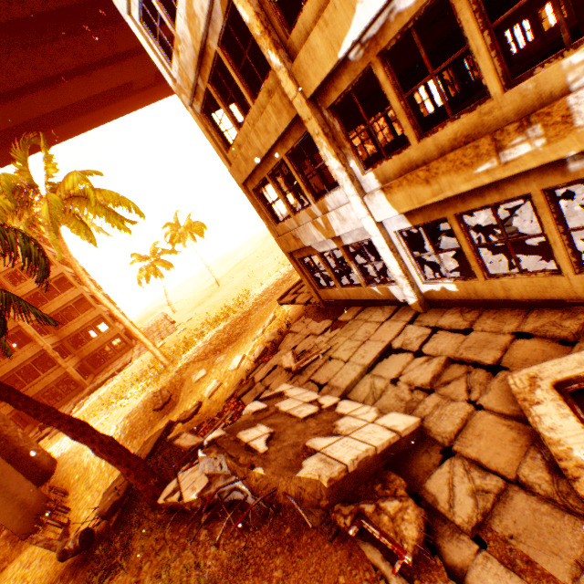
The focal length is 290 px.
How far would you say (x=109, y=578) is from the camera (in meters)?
5.47

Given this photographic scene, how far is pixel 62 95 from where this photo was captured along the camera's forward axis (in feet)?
55.2

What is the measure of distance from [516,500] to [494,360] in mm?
2255

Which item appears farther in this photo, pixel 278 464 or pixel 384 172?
pixel 384 172

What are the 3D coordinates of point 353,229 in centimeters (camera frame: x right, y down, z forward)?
(161, -164, 766)

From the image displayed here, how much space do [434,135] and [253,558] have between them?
7.13 m

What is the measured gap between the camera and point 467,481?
3723 mm

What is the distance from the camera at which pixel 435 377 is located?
18.0 feet

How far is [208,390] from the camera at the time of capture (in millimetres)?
14219

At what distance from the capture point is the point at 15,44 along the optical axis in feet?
43.3

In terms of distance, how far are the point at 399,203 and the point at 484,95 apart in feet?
32.3

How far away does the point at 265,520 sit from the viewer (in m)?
4.79

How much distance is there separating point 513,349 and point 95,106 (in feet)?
86.3

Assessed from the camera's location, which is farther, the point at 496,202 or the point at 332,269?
the point at 332,269

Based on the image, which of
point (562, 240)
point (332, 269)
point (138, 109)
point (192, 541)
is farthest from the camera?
point (138, 109)

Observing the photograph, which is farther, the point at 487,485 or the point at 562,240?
the point at 562,240

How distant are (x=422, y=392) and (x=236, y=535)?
3.96 metres

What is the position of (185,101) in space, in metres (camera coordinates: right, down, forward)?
(-3.60, -6.43, 9.88)

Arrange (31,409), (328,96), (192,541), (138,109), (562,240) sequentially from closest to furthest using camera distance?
(562,240), (192,541), (328,96), (31,409), (138,109)

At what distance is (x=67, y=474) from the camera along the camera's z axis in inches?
614

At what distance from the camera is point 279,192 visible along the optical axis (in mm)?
9453

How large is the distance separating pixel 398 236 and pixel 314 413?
4.40m

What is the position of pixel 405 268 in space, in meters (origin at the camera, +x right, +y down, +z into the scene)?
(2.82, -0.58, 7.25)
